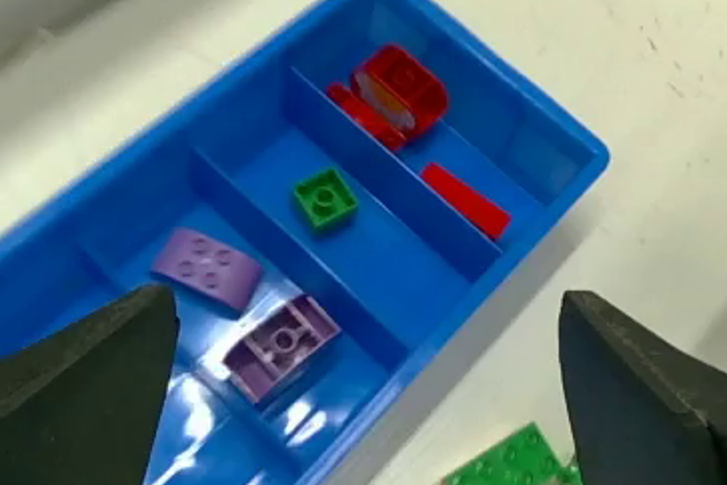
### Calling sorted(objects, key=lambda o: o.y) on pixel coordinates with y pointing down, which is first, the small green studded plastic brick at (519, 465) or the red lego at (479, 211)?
The red lego

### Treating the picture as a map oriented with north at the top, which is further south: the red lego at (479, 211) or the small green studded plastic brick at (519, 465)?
The small green studded plastic brick

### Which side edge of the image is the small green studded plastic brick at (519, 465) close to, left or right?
Right

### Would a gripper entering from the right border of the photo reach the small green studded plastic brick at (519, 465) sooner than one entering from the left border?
Yes

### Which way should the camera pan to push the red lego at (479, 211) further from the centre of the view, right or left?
Left

